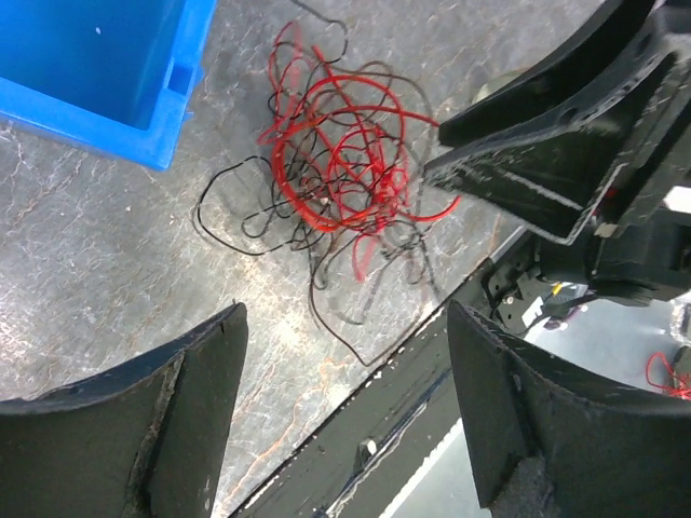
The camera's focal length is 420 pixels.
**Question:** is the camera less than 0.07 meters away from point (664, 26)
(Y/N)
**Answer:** N

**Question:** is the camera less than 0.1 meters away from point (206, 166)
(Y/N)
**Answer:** N

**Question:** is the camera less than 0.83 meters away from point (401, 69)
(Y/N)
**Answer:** Y

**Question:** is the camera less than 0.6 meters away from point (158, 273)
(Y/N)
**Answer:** Y

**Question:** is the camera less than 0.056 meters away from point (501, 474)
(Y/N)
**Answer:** N

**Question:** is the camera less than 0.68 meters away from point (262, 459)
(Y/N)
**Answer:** Y

